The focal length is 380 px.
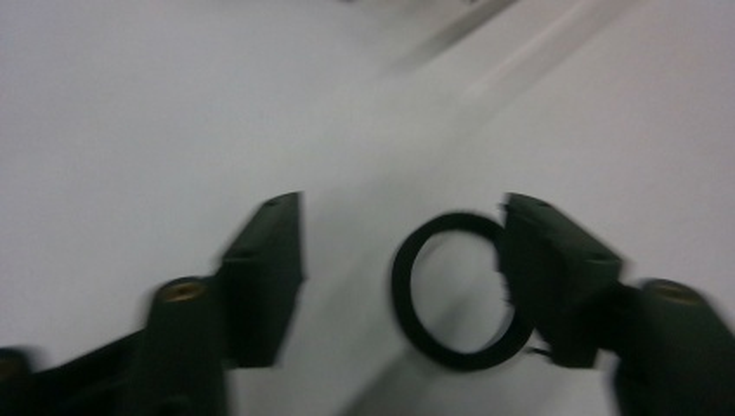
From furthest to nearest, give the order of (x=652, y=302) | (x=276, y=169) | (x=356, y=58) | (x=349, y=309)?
(x=356, y=58) → (x=276, y=169) → (x=349, y=309) → (x=652, y=302)

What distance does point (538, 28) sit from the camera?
0.177 metres

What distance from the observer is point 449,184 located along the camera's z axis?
0.140m

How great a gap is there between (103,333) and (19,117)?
0.108 m

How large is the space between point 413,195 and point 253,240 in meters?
0.074

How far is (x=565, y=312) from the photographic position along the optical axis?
7.0 cm

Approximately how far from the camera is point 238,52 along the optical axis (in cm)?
17.2

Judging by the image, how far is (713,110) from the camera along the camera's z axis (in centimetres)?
15.4

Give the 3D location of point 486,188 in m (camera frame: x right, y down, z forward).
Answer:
(0.044, -0.008, 0.139)

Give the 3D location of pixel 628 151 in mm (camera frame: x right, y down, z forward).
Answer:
(101, -22, 145)

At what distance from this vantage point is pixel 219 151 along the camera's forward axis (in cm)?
14.8

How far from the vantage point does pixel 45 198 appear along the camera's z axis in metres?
0.139

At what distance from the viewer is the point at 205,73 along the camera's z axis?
166 millimetres

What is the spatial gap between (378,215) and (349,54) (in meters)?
0.082

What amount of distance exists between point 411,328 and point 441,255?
2.6 cm

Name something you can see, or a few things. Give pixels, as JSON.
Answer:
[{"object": "ring", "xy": [401, 286]}]

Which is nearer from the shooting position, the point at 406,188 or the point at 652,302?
the point at 652,302

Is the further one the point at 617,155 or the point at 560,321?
the point at 617,155
